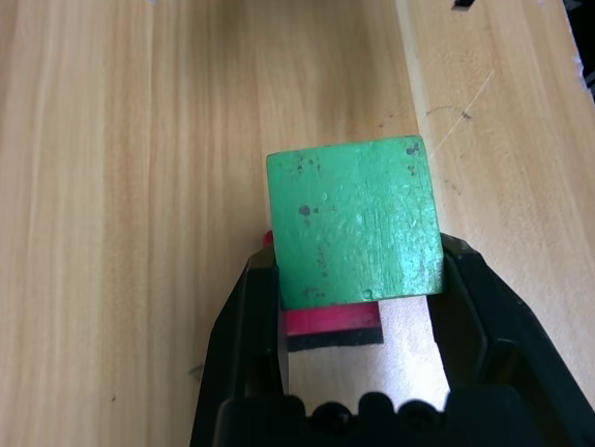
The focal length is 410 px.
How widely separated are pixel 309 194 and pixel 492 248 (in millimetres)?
123

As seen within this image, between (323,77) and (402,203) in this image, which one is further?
(323,77)

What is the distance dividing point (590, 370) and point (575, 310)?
0.084ft

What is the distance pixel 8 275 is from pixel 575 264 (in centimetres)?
27.1

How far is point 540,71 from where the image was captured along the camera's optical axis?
0.718 ft

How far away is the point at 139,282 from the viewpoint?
0.640ft

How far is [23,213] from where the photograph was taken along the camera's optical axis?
209 mm

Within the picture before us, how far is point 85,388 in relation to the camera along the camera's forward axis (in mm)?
181

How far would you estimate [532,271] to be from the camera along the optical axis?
0.611 feet

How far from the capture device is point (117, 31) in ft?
0.789

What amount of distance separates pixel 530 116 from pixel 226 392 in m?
0.211

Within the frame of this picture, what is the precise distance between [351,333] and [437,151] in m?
0.101

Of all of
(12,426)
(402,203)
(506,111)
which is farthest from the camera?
(506,111)

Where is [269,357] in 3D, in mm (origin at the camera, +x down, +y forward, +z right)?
(26, 79, -5)

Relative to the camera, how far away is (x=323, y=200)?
0.350 ft

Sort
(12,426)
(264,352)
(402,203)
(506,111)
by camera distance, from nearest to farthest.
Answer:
(264,352) < (402,203) < (12,426) < (506,111)

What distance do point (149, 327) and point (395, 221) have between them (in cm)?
13.5

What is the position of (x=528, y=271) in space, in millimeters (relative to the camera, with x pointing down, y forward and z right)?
(22, 186, 107)

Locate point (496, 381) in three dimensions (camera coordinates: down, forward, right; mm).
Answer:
(32, 81, 40)

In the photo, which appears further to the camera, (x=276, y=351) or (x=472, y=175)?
(x=472, y=175)

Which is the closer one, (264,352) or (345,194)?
(264,352)

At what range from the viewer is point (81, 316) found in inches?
7.53

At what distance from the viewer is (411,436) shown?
0.055 m
